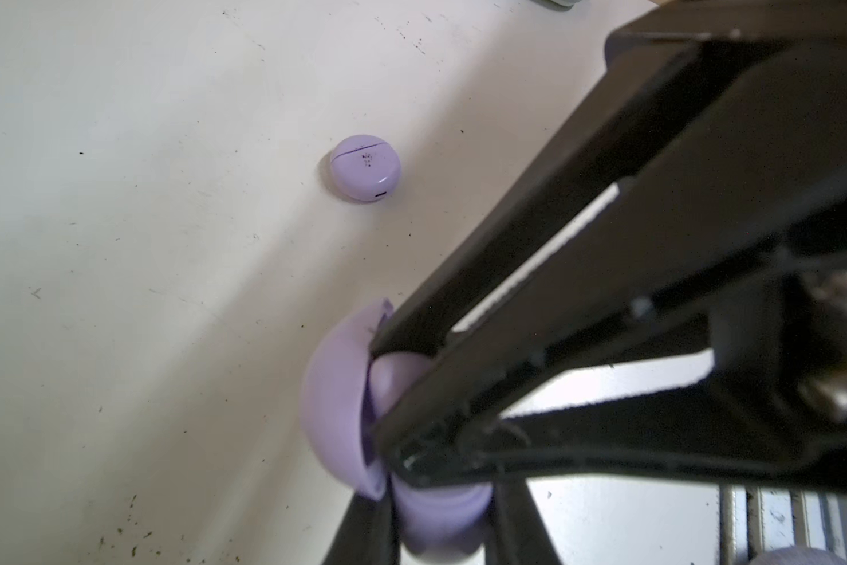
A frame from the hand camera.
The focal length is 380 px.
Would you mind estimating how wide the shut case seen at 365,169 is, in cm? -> Something like 5.0 cm.
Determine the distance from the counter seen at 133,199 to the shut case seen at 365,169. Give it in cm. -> Best guess: 14.4 cm.
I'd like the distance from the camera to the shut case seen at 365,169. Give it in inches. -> Looks like 10.4 in.
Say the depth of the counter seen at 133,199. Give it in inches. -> That's 9.4 in.
